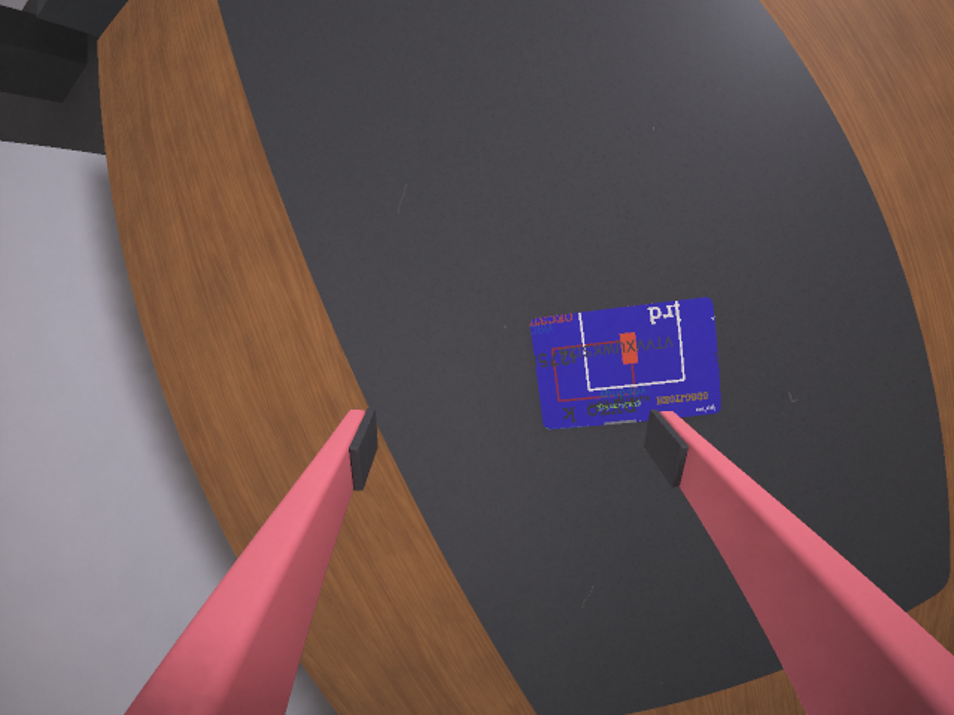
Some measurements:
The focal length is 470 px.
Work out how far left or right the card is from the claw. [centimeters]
right by 6.0 cm
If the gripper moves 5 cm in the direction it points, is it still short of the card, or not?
yep
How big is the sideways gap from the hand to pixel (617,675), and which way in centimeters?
right by 7.6 cm
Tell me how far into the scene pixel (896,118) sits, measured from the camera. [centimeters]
roughly 14.9 cm
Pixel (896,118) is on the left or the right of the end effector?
right
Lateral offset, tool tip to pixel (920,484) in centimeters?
right by 22.7 cm
